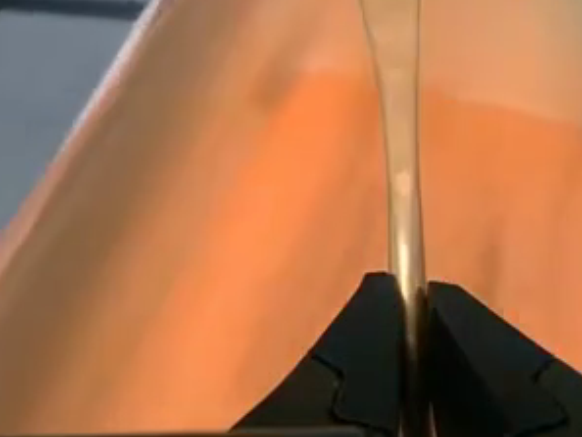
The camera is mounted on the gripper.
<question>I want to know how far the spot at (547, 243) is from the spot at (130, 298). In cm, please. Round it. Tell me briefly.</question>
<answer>Close to 15 cm.</answer>
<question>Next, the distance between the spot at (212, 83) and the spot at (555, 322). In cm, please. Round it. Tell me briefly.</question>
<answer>Roughly 16 cm in a straight line.</answer>
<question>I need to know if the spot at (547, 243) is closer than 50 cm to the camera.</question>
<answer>yep</answer>
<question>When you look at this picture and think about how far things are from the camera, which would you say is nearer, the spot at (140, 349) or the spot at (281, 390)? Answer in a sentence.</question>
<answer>The spot at (281, 390) is the nearer one.</answer>
